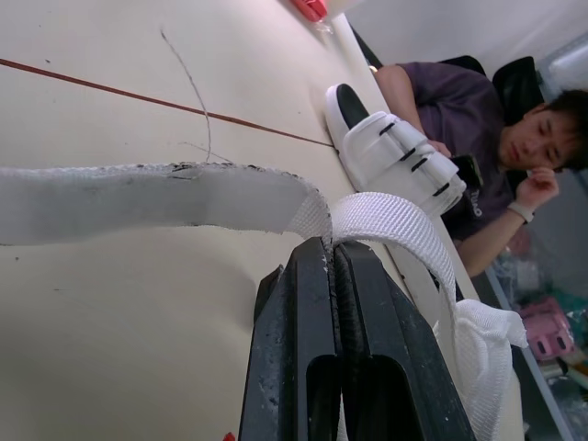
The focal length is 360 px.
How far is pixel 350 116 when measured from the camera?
0.31 meters

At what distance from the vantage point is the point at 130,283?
93mm

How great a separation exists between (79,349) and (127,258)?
2.4cm

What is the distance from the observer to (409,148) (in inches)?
11.56

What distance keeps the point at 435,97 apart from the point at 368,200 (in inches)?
37.26

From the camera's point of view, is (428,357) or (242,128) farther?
(242,128)

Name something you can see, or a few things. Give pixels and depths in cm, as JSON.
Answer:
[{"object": "seated person", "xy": [460, 119], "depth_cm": 91.9}]

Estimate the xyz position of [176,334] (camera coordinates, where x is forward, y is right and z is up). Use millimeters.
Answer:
(98, -32, -31)

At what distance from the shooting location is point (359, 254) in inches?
3.16

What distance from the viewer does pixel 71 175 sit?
2.66 inches

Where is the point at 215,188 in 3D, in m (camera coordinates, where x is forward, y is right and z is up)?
(0.084, -0.019, 0.008)

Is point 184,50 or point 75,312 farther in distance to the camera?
point 184,50

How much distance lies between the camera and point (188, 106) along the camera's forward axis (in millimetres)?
158

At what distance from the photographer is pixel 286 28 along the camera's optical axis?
1.092 ft

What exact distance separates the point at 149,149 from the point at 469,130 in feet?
3.15

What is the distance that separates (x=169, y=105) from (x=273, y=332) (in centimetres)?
11.7

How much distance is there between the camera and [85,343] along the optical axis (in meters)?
0.08
